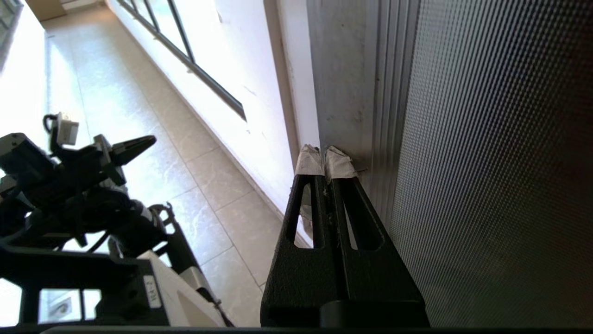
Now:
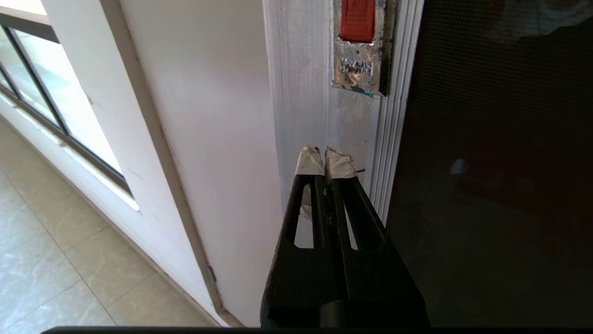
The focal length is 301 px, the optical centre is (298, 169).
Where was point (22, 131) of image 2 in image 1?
[157, 62]
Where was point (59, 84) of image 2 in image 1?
[190, 13]
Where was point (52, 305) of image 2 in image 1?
[177, 201]
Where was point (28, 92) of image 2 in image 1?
[166, 25]
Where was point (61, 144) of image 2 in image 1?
[188, 71]
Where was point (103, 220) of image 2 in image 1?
[214, 142]
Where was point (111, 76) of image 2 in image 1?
out of view
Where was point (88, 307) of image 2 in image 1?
[201, 208]
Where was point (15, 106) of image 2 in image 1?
[154, 38]
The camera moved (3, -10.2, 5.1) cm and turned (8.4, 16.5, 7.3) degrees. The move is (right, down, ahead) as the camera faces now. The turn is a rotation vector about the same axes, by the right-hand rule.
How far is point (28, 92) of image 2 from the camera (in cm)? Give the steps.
Match in image 1: (166, 25)
Lens distortion: small
Corrected for the turn = (166, 25) rotated by (-8.4, -16.5, -7.3) degrees = (38, 79)
Disparity in y = 79 - 92 = -13 px
Pixels from centre = 79 - 169 = -90 px
Depth = (focal length * move down - pixels from centre * move ahead) / disparity = (301 * (-10.2) - (-90) * 5.1) / (-13) = (-3070.2 - (-459)) / (-13) = -2611.2 / (-13) = 200.9 cm
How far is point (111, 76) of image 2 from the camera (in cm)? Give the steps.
Match in image 1: out of view, so can't triangulate
Depth by eye: about 73.4 cm
